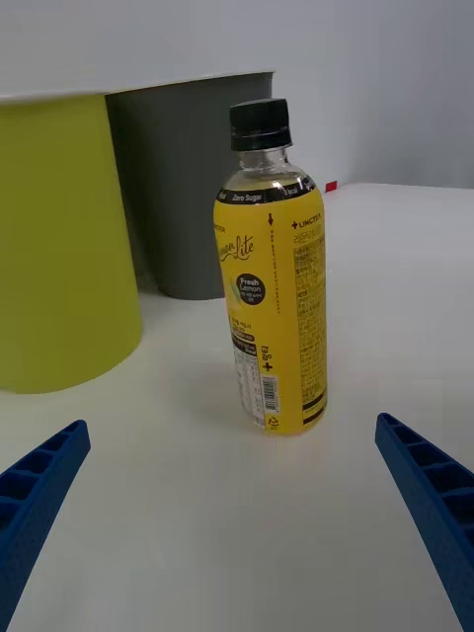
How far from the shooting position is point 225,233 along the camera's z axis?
21.1 centimetres

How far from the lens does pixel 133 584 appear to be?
19.3 centimetres

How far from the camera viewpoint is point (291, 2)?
619mm

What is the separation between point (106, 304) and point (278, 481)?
0.695 feet

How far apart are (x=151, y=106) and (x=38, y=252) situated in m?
0.17

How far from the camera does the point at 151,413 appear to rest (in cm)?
30.8

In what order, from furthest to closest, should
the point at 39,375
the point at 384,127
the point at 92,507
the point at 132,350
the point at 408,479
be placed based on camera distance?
the point at 384,127, the point at 132,350, the point at 39,375, the point at 92,507, the point at 408,479

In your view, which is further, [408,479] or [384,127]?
[384,127]

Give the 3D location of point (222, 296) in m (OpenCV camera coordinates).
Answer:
(-0.016, -0.026, 0.471)

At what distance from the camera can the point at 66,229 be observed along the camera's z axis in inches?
11.55

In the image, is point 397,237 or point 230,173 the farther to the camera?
point 397,237

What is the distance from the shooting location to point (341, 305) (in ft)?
1.39

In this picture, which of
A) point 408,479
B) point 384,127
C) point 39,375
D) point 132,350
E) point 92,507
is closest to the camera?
point 408,479

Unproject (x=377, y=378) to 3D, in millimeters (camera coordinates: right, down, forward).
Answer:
(113, 48, 307)

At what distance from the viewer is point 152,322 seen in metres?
0.45

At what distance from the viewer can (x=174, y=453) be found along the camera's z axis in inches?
10.55

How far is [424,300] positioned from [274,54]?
482mm

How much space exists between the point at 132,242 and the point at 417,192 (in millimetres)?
560

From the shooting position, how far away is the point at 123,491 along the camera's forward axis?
0.25 metres

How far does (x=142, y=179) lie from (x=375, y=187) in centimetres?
58.4

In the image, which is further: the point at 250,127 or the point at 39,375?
the point at 39,375

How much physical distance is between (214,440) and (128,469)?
0.200 ft

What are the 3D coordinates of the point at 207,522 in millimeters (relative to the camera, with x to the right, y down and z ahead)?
(-16, 115, 217)
